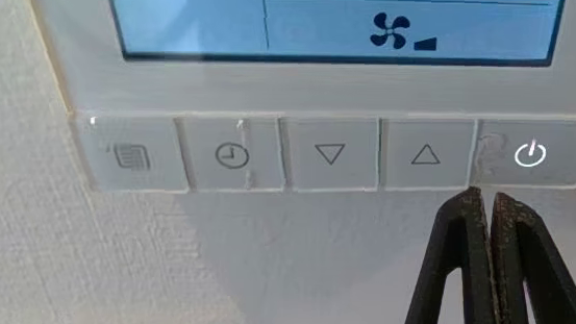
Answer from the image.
In camera coordinates, the power button at column 532, row 153 has a depth of 11 cm.
The camera is separated from the up-arrow button at column 426, row 153 by 11 cm.
Of the spot at column 213, row 180 and the spot at column 129, row 253, the camera is farther from the spot at column 129, row 253.
The spot at column 109, row 39 lies at roughly 10 cm from the camera.
The power button at column 532, row 153 and the spot at column 109, row 39 are 7 cm apart.
The spot at column 523, row 113 sits 11 cm from the camera.
From where the picture was taken, the spot at column 431, row 173 is about 12 cm away.
